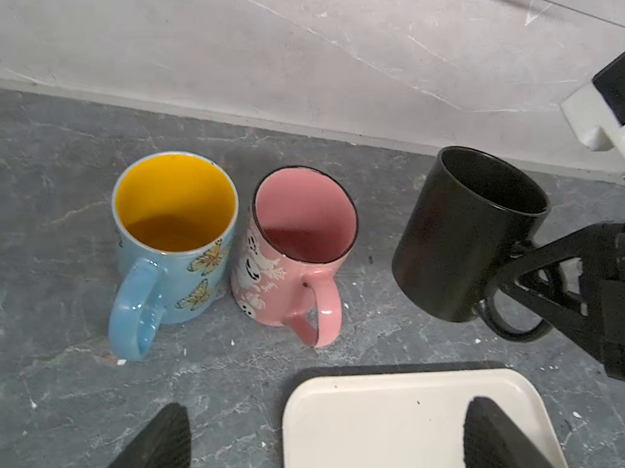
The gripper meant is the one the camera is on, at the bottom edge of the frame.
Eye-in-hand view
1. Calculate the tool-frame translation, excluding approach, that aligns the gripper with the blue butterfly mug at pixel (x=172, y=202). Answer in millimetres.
125 left; 69 down
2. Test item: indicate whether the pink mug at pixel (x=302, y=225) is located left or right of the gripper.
left
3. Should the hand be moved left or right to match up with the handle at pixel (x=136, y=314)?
left
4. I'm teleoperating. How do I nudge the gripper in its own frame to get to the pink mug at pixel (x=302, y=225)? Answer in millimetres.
20 left; 102 down; 262 forward
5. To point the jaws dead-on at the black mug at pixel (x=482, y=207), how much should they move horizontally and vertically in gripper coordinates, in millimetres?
98 right; 33 down
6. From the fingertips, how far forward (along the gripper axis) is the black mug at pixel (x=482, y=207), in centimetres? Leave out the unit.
16.3
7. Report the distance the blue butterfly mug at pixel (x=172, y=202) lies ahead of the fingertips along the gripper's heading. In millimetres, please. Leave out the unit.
240
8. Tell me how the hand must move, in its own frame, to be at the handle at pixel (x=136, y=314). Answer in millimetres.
118 left; 89 down; 138 forward
